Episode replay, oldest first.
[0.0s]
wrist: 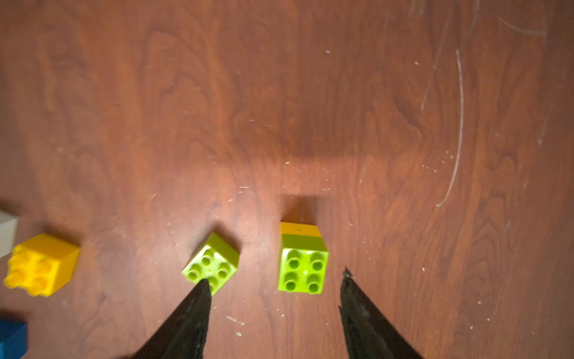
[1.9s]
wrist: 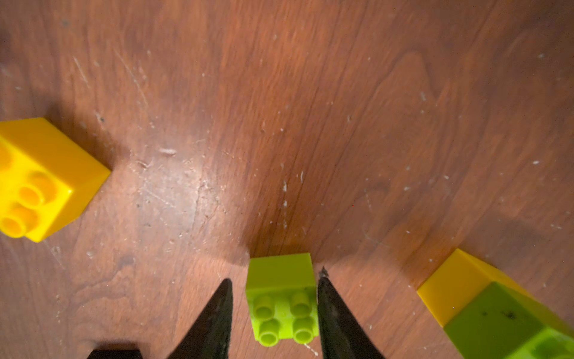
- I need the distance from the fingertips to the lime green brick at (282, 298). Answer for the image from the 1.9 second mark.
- 0.008 m
